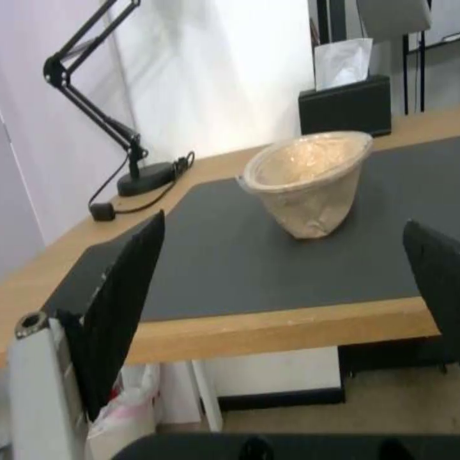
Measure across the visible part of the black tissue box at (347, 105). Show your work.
True size ≈ 19.7 cm
Endpoints: (298, 107), (390, 105)
Size in pixels = √((390 - 298)² + (107 - 105)²) = 92 px
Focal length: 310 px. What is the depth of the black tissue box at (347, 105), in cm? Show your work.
Depth = focal length · true size / size in pixels = 310 · 19.7 / 92 = 66.4 cm
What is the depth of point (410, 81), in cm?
252.1
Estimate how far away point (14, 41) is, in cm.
85.7
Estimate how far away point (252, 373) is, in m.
1.161
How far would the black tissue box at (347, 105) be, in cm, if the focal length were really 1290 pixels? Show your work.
Depth = focal length · true size / size in pixels = 1290 · 19.7 / 92 = 276.2 cm
